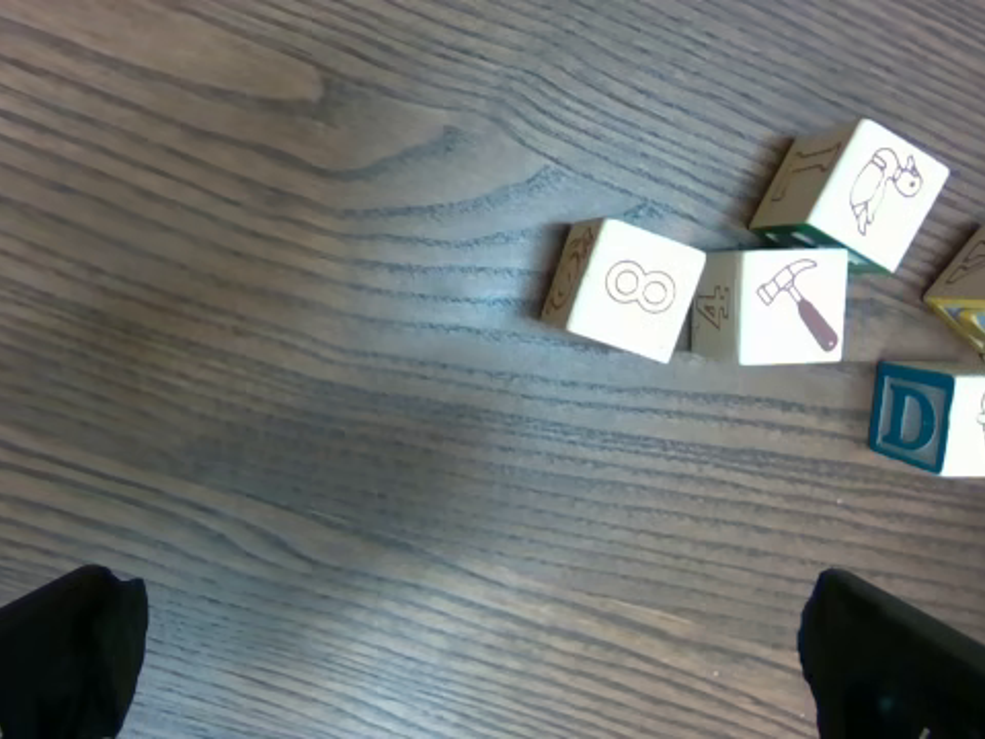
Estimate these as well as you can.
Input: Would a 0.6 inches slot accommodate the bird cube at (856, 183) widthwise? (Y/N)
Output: N
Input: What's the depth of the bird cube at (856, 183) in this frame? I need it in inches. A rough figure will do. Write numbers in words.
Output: seven inches
